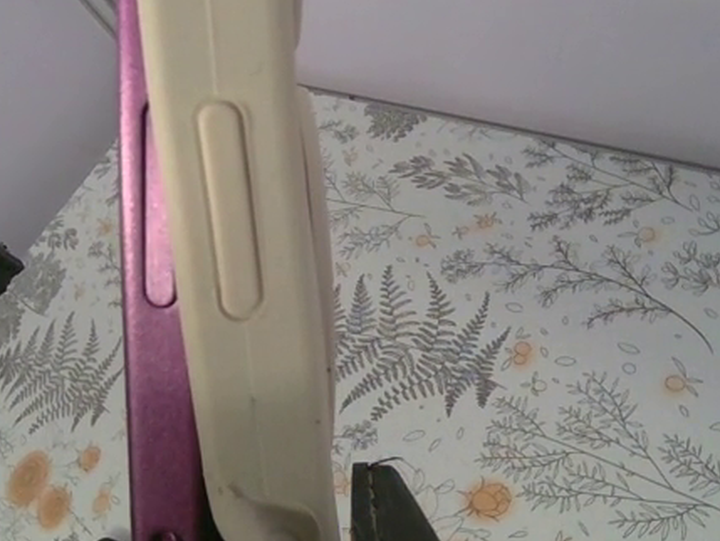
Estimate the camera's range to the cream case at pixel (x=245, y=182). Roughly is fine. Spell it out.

Six centimetres

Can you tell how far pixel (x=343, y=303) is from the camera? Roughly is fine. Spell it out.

Forty-seven centimetres

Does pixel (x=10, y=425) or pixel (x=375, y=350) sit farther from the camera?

Pixel (x=10, y=425)

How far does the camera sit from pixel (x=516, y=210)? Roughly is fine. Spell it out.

Forty-six centimetres

